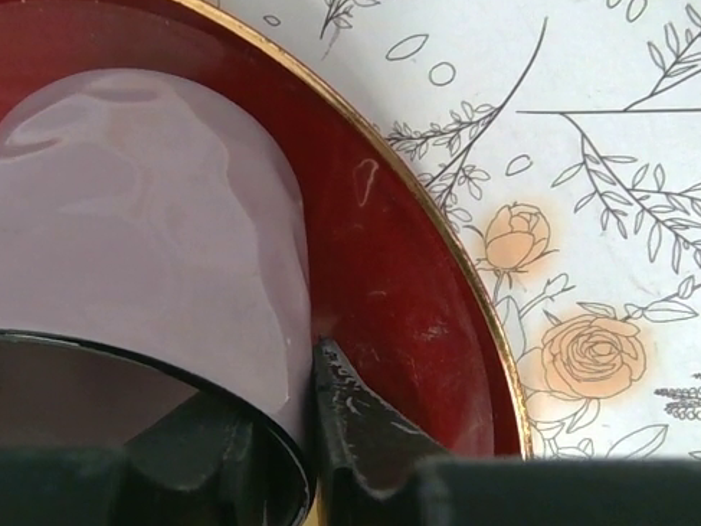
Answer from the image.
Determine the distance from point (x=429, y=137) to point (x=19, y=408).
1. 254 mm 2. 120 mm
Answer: 2
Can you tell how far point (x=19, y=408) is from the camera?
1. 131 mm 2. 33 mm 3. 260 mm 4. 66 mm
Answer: 1
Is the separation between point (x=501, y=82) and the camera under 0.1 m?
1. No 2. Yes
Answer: 1
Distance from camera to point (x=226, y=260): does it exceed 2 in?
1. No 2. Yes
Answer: 2
